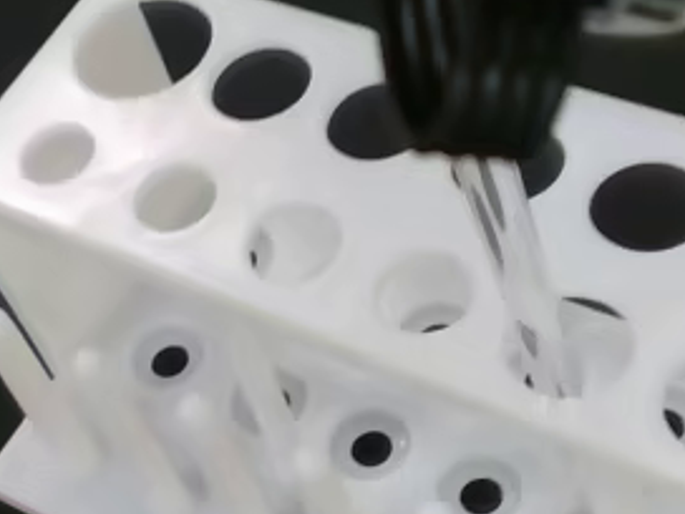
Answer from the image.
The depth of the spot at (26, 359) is 33.0 cm.
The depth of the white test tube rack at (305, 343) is 28.5 cm.
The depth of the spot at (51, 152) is 32.5 cm.
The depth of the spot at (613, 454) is 25.7 cm.
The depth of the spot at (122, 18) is 34.9 cm.
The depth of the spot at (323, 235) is 30.3 cm.
